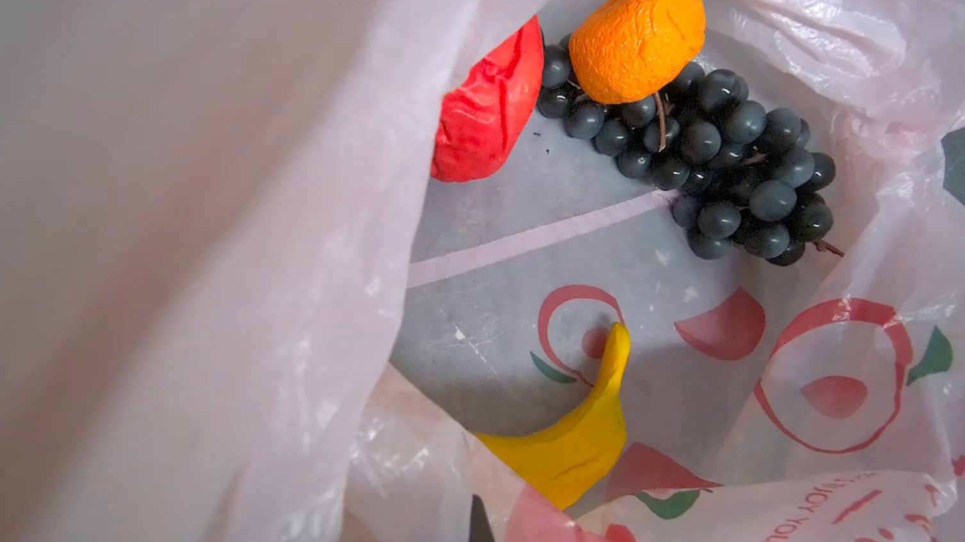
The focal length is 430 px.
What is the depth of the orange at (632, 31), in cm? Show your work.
True span ≈ 4.0 cm
Edge pixels: (607, 2), (673, 78)
Apparent span = √((673 - 607)² + (78 - 2)²) = 101 px
Depth = focal length · true span / apparent span = 430 · 4.0 / 101 = 17.0 cm
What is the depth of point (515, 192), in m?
0.207
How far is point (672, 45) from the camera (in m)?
0.174
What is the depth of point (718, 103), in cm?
20.1
